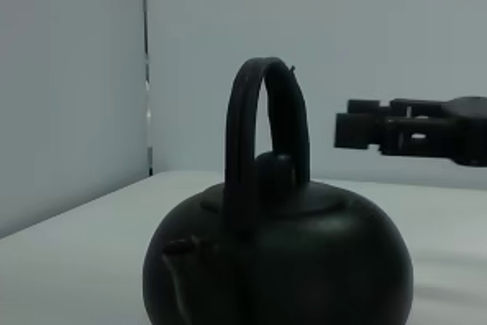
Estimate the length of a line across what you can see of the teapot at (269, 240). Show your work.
Real span ≈ 11.5 cm
Opposite edges: (151, 319), (345, 190)
Apparent span = √((345 − 151)² + (319 − 190)²) = 233 px
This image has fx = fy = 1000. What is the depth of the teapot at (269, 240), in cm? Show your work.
Depth = focal length × real span / apparent span = 1000 × 11.5 / 233 = 49.4 cm
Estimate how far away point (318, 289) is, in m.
0.45
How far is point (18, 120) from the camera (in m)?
0.80
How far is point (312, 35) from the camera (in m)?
0.90
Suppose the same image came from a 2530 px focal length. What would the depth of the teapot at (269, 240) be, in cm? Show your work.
Depth = focal length × real span / apparent span = 2530 × 11.5 / 233 = 124.9 cm
